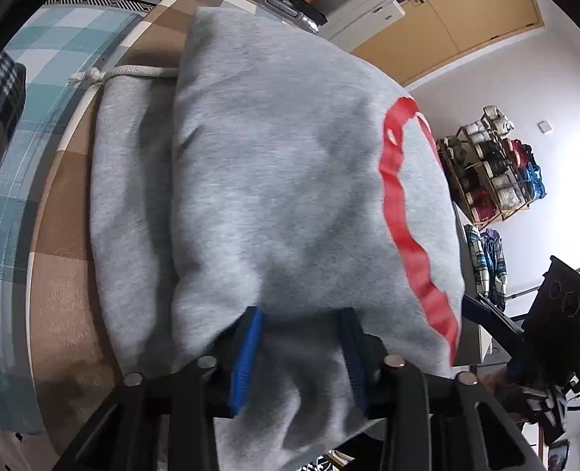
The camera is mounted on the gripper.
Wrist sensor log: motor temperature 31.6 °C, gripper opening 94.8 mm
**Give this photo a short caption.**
Gripper over a grey garment with a red stripe

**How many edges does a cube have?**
12 edges

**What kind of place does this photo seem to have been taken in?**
It looks like an indoor room with pale walls and a rack of small items in the background.

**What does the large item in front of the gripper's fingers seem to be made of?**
It seems to be made of soft, fuzzy fabric.

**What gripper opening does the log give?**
94.8 mm

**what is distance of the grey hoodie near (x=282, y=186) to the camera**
109 millimeters

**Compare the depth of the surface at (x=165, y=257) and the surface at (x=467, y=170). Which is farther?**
The surface at (x=467, y=170)

